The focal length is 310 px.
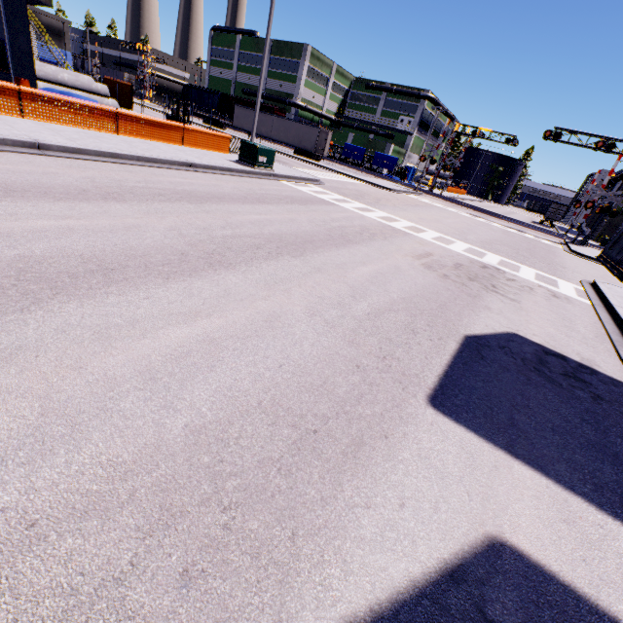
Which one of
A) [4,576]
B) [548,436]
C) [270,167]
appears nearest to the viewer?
[4,576]

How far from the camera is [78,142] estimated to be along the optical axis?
34.1 ft

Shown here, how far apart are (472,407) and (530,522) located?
1363 millimetres

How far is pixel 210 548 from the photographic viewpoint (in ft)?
6.42

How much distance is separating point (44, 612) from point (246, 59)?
246 feet

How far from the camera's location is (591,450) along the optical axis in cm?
379

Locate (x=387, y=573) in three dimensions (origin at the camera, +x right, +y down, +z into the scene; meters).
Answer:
(0.51, 1.76, 2.09)

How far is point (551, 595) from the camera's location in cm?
224

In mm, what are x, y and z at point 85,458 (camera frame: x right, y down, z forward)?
(-1611, 1050, 2217)

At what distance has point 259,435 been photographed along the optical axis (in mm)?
2756

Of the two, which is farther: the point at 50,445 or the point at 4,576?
the point at 50,445

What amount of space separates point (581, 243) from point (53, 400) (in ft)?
131

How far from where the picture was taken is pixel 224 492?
227 centimetres

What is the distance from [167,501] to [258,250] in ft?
17.5

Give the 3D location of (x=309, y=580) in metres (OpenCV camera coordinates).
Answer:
(-0.02, 1.68, 1.94)

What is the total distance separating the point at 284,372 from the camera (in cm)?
357

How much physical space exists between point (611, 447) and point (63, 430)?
19.5 ft

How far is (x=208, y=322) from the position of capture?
401 cm

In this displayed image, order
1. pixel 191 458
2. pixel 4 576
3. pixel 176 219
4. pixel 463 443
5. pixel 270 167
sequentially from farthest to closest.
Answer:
1. pixel 270 167
2. pixel 176 219
3. pixel 463 443
4. pixel 191 458
5. pixel 4 576

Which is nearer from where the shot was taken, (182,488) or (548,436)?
(182,488)

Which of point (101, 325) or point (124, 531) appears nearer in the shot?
point (124, 531)

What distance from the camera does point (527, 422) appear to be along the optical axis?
12.9 ft

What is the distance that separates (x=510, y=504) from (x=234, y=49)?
7756cm
